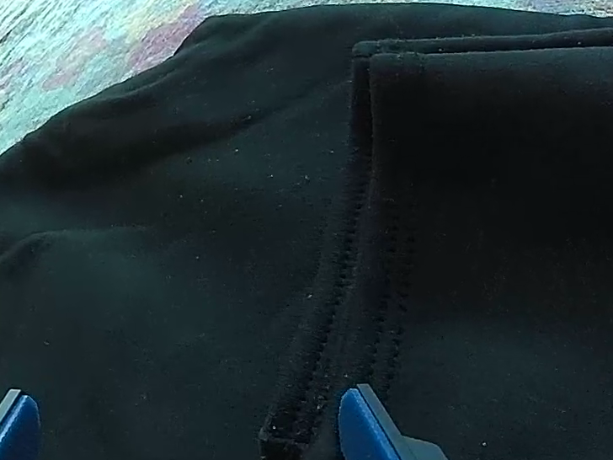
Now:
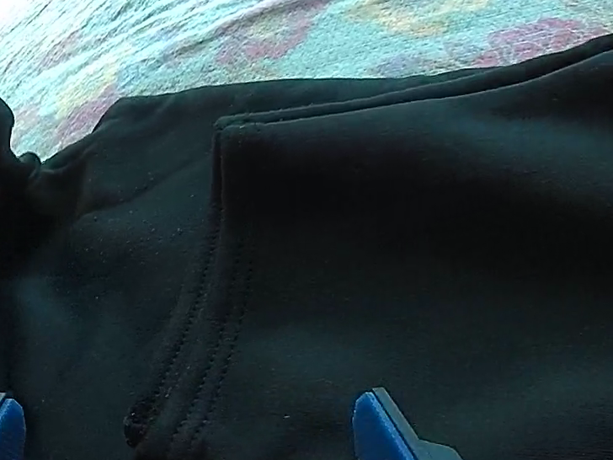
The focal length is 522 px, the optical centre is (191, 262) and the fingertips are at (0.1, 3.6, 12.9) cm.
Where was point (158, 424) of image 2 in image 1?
[308, 439]
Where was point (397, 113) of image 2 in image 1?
[587, 59]
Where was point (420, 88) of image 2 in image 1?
[599, 31]
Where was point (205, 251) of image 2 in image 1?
[348, 209]
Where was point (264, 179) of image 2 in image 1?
[426, 123]
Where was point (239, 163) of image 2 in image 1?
[394, 101]
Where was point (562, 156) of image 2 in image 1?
out of view
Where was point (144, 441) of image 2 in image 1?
[288, 459]
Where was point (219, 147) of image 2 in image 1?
[366, 78]
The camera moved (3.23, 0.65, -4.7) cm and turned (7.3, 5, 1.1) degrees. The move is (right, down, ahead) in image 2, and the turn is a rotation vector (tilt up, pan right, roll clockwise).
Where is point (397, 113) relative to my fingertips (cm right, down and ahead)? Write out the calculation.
Match in image 1: (587, 59)
Lens distortion: too large to triangulate
Depth by eye ≈ 16.1 cm
Right of the camera ≈ 6.9 cm
Down from the camera ≈ -5.0 cm
Offset = (right, down, depth) - fingertips = (6.9, -5.0, 16.1) - (0.1, 3.6, 12.9) = (6.8, -8.6, 3.2) cm
Is that point where the fingertips would close? no
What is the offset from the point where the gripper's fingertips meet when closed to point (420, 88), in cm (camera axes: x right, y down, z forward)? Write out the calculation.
Match in image 1: (599, 31)
Lens distortion: too large to triangulate
Depth by eye ≈ 16.5 cm
Right of the camera ≈ 8.1 cm
Down from the camera ≈ -6.2 cm
Offset = (right, down, depth) - fingertips = (8.1, -6.2, 16.5) - (0.1, 3.6, 12.9) = (8.0, -9.8, 3.6) cm
Is that point where the fingertips would close? no
